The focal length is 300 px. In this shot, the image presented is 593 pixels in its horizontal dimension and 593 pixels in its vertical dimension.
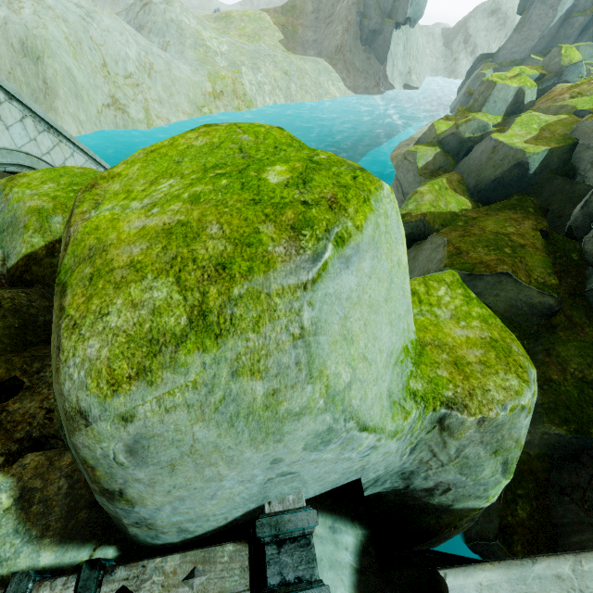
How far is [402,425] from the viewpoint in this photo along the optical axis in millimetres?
2477

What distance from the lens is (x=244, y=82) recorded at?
113 feet

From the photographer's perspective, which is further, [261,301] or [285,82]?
[285,82]

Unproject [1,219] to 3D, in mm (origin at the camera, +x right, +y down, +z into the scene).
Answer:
(-4755, -1247, 4777)

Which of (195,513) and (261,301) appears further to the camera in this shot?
(195,513)

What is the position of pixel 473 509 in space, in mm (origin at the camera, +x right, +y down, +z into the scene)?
(1897, 2273, 3170)

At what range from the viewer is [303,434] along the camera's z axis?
171cm

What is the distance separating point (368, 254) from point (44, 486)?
3207 mm

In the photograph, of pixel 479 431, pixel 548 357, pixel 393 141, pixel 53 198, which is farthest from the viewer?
pixel 393 141

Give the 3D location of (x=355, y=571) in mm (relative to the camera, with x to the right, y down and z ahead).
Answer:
(455, 2126, 2295)

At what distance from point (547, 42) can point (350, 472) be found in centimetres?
5609

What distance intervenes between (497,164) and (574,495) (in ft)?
45.3

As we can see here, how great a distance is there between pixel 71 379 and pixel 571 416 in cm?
1094

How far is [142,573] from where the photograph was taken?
2.00 m

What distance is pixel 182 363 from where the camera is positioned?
1.46 m

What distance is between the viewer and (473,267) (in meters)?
10.0

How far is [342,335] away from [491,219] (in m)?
13.7

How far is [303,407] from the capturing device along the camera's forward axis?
1636 millimetres

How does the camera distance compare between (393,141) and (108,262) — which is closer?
(108,262)

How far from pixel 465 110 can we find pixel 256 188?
81.8 ft

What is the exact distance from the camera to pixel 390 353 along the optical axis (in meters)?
2.34

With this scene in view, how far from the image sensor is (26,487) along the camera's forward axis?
245 centimetres

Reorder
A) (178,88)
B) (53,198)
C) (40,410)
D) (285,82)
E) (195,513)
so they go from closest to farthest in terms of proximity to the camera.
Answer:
(195,513), (40,410), (53,198), (178,88), (285,82)
